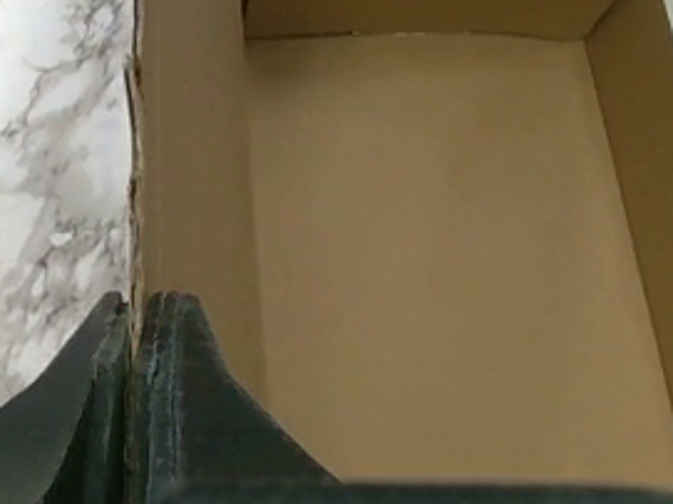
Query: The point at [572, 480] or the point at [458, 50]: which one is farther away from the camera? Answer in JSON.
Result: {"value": "point at [458, 50]"}
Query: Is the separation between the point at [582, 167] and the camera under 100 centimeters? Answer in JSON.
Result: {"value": true}
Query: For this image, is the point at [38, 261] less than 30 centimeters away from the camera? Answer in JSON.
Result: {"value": false}
